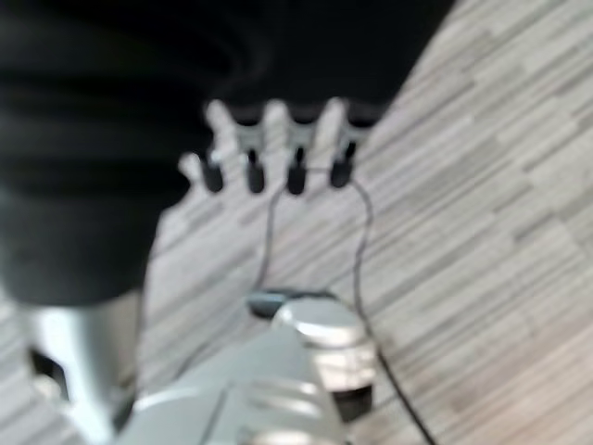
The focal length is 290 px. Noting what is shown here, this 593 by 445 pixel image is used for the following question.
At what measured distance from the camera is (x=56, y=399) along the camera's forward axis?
131 millimetres

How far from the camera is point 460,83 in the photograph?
0.597 metres

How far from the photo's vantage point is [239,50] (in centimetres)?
6.7

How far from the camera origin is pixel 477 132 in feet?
1.927

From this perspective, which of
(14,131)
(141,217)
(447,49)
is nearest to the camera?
(14,131)

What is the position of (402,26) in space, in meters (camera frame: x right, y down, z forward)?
(0.029, -0.050, 0.070)

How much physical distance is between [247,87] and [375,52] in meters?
0.035

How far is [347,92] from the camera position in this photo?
8.9 cm

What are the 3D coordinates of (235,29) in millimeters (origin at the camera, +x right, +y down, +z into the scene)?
(-10, -45, 63)

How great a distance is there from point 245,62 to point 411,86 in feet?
2.175

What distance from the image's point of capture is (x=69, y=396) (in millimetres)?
112

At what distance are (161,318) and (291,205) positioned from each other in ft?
1.233

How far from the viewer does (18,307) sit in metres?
0.084

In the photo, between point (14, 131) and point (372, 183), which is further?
point (372, 183)

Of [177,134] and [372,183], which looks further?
[372,183]

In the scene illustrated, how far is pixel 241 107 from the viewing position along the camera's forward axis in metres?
0.093

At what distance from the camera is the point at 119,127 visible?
0.211 feet

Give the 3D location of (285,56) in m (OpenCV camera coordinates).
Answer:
(0.001, -0.047, 0.076)

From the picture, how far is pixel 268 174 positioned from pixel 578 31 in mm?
696

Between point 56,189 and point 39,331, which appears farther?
point 39,331

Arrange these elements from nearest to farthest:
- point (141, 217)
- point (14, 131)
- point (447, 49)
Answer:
point (14, 131) < point (141, 217) < point (447, 49)

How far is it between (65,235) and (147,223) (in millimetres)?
19

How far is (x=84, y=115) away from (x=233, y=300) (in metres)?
0.591
